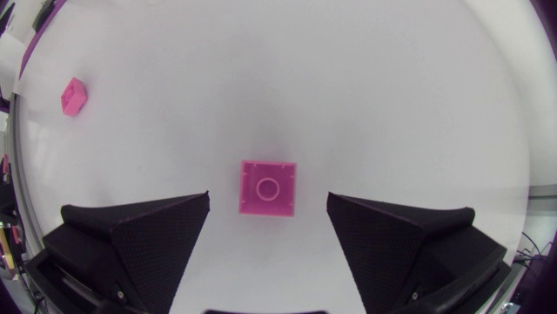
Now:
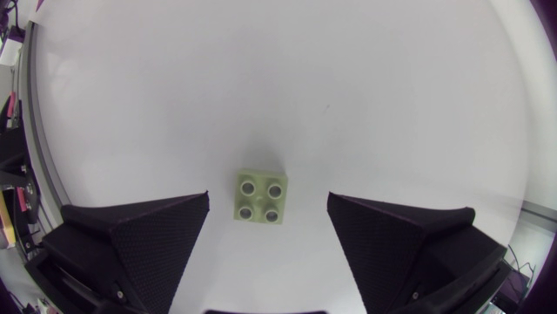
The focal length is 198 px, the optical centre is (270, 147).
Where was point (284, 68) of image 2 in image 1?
[114, 140]
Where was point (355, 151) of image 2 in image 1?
hidden
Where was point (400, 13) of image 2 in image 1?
[233, 29]
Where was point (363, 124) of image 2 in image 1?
[170, 178]
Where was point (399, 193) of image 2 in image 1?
[234, 249]
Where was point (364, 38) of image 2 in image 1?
[174, 85]
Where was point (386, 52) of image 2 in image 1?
[198, 89]
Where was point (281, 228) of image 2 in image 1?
hidden
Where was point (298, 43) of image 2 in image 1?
[122, 114]
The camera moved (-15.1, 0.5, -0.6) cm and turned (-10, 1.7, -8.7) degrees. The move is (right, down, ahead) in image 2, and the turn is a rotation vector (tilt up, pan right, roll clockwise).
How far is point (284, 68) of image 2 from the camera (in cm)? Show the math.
In image 1: (114, 140)
Lens distortion: too large to triangulate
Depth by eye ≈ 13.5 cm
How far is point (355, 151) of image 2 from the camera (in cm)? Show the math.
In image 1: hidden, so can't triangulate
Depth by eye ≈ 14.0 cm
